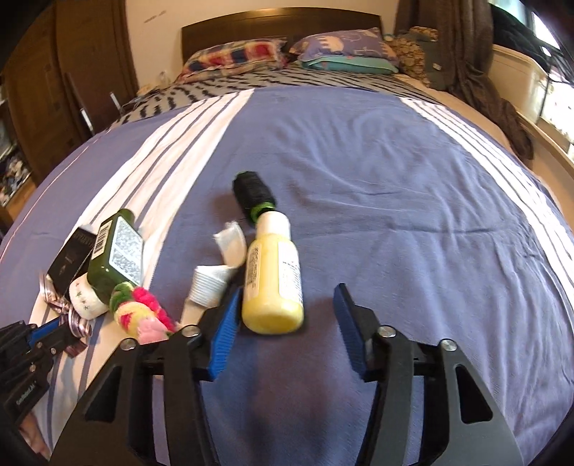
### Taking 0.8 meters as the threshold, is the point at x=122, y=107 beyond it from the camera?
yes

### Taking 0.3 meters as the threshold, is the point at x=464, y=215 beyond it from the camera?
no

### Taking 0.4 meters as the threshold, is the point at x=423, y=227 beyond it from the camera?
no

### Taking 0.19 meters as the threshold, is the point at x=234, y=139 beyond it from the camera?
yes

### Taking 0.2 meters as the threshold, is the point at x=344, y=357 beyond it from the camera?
no

